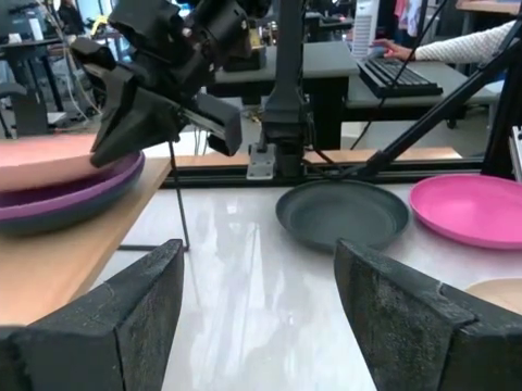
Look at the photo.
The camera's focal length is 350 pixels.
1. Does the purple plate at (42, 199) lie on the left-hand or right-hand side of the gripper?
left
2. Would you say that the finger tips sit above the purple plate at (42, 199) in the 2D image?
no
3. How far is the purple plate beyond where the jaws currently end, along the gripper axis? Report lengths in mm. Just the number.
180
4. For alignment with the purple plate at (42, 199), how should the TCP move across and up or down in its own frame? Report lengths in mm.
left 168; down 45
